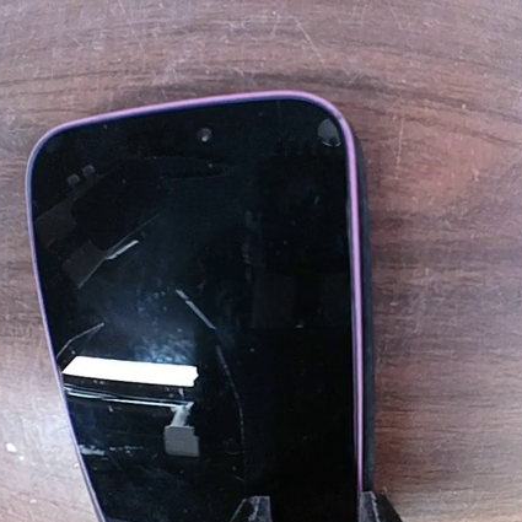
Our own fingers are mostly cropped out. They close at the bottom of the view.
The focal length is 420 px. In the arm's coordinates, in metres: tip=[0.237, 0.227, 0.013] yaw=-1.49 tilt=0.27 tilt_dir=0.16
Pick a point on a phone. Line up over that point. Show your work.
Phone: at (200, 332)
Where the gripper would land: (316, 514)
Gap right in the image ≈ -0.023 m
Gap up in the image ≈ 0.047 m
Image right, in the arm's axes = (cos(yaw), sin(yaw)) = (cos(-1.49), sin(-1.49)) = (0.081, -0.997)
Image up, in the arm's axes = (-sin(yaw), cos(yaw)) = (0.997, 0.081)
Move = gap right × image right + gap up × image up = -0.023 × (0.081, -0.997) + 0.047 × (0.997, 0.081) = (0.045, 0.027) m
Goal = tip + move = (0.237, 0.227) + (0.045, 0.027) = (0.282, 0.254) m
Distance to move = √(0.045² + 0.027²) = 0.052 m
Lined up before moving (within 0.02 m)? 0.052 ≥ 0.02, so no
